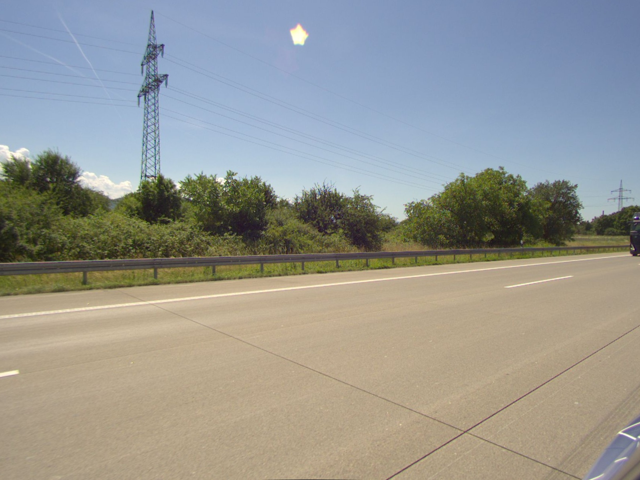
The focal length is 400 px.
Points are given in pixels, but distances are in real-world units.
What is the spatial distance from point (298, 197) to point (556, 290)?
2561 cm

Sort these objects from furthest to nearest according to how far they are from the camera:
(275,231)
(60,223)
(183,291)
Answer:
1. (275,231)
2. (60,223)
3. (183,291)

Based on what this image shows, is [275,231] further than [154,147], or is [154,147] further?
[154,147]

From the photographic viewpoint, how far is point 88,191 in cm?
3448

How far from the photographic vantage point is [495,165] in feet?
139

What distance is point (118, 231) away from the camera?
20511 millimetres

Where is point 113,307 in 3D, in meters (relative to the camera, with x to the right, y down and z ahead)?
(-4.20, 1.32, 8.00)

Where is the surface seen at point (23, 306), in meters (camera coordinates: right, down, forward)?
(-6.12, 1.32, 8.10)

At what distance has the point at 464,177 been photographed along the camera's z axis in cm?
3980

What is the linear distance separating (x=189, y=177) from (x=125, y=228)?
1767cm

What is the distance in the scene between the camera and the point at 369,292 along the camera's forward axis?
10512 millimetres

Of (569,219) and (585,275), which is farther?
(569,219)

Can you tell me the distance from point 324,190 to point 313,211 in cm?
256

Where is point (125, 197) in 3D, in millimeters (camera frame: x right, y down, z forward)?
(-15718, -3300, 31646)

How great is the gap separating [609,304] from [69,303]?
11.8m

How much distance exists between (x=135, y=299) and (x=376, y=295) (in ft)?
18.6

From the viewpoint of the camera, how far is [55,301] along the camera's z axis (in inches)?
342

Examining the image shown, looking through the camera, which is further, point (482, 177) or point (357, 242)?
point (482, 177)

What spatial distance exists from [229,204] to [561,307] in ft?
69.5

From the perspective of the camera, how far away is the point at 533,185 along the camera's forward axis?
56680mm

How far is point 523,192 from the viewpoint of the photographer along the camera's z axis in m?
46.6

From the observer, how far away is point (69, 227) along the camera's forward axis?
764 inches

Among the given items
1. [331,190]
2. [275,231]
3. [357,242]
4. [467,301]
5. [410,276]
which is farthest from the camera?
[331,190]
